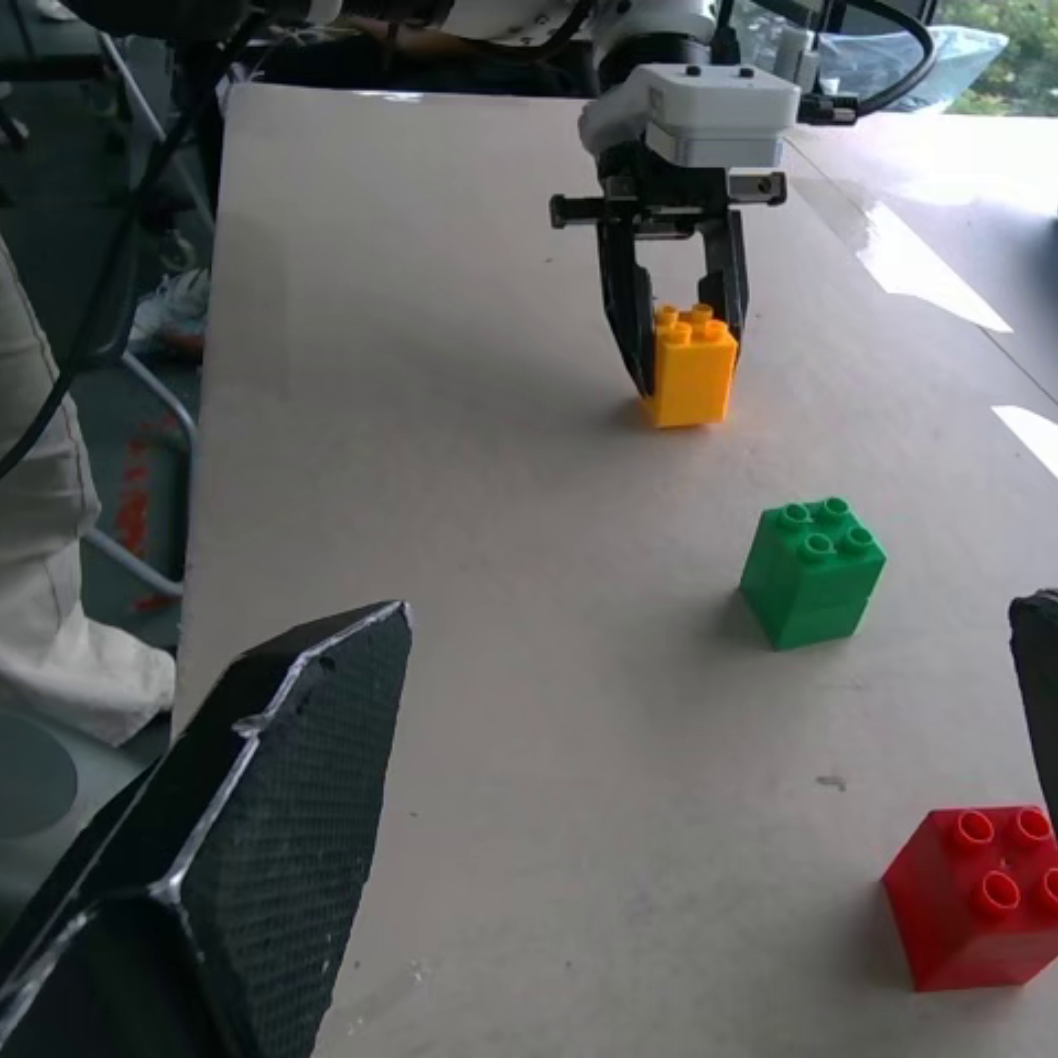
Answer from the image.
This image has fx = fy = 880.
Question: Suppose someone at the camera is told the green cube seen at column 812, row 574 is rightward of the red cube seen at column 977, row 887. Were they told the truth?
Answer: No

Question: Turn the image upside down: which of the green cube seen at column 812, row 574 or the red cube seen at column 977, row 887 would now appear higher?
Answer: The red cube

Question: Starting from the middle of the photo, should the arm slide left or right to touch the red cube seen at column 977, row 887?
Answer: Right

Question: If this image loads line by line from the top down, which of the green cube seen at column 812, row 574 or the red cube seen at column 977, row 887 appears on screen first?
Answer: The green cube

